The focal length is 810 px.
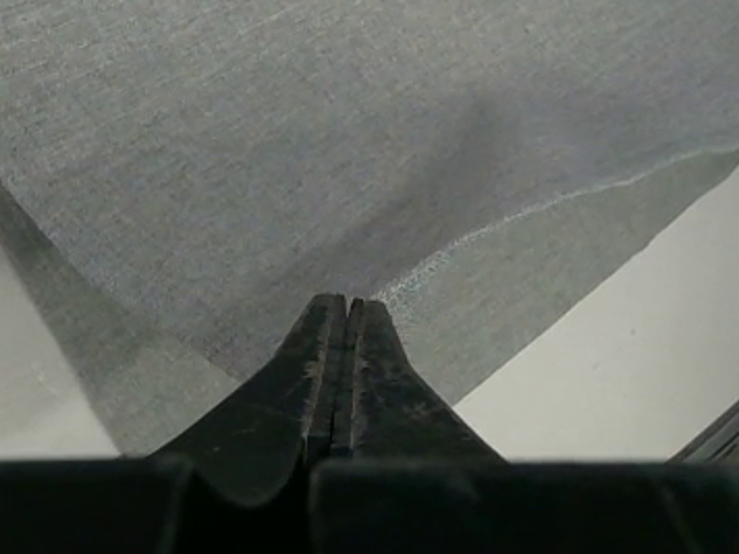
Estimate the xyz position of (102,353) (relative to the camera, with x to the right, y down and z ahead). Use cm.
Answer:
(-8.5, 2.4, 26.3)

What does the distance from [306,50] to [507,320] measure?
0.488ft

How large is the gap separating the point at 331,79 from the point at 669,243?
216 millimetres

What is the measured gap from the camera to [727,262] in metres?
0.445

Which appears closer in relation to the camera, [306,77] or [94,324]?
[94,324]

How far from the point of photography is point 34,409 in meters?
0.252

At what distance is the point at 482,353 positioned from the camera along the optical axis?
1.153 ft

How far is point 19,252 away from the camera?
9.65 inches

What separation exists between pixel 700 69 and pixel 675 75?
1.6 cm

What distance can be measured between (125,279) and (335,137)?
9.0cm

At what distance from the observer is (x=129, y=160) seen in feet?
0.840

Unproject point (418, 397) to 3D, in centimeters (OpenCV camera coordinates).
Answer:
(0.6, 1.4, 9.7)

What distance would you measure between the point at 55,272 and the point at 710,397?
35.2cm

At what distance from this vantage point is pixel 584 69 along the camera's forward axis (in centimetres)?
35.0

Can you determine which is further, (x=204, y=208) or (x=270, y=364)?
(x=204, y=208)

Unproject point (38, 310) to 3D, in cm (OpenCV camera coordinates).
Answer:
(-10.1, 1.0, 25.0)

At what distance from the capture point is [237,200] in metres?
0.275

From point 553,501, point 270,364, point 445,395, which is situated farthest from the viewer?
point 445,395

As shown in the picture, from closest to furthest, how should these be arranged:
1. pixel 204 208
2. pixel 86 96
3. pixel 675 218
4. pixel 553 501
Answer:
pixel 553 501 → pixel 86 96 → pixel 204 208 → pixel 675 218

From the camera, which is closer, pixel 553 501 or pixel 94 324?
pixel 553 501

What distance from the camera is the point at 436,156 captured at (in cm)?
31.2

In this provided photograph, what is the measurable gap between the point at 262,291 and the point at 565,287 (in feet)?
0.530

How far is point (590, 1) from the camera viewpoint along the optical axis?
0.354m
